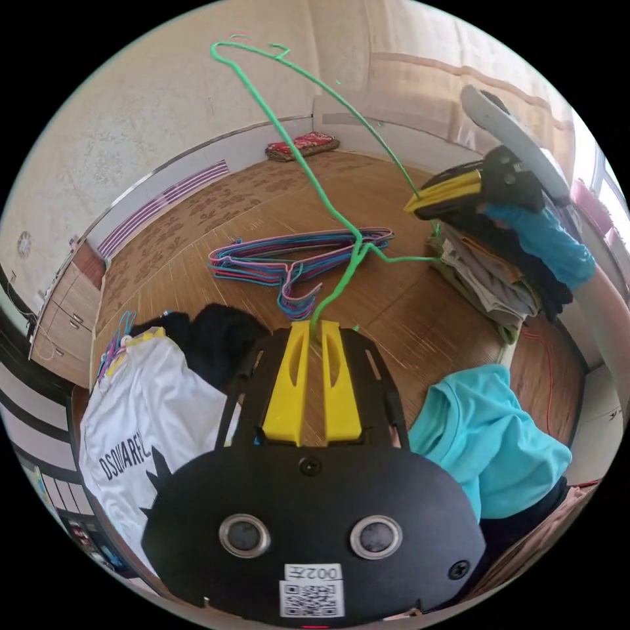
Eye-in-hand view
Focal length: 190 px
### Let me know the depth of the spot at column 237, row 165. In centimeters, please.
127.3 cm

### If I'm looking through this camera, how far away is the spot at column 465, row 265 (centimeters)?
37.9 cm

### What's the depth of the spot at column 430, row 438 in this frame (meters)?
0.251 m

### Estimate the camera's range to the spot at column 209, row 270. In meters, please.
0.575 m

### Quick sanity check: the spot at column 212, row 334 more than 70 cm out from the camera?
No

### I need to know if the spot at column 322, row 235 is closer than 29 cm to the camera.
No

